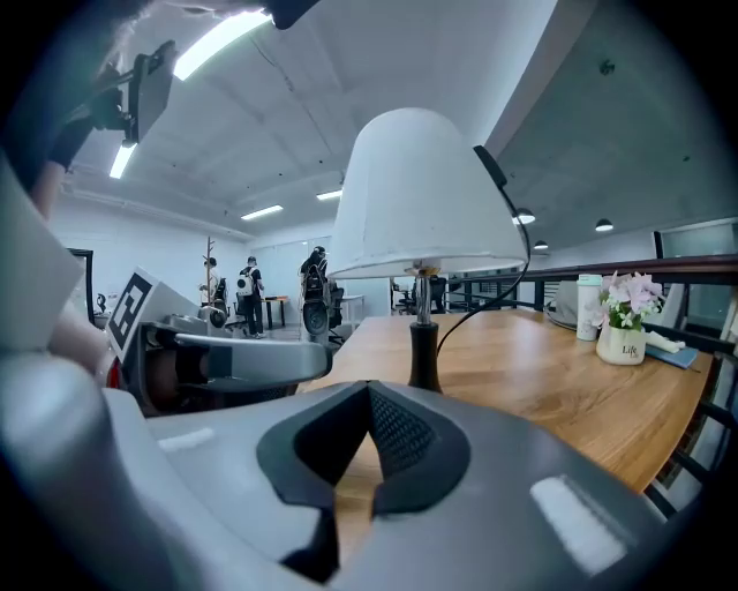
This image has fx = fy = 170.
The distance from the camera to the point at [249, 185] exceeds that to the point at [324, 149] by 62 cm.
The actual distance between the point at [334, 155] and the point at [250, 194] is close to 259 cm.
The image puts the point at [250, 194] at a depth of 372 cm.
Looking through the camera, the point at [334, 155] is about 292 cm away.
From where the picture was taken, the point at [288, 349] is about 10 cm away.
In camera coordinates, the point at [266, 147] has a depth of 238 cm.
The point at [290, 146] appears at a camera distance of 250 cm.
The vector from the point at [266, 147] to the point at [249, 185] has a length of 143 cm.
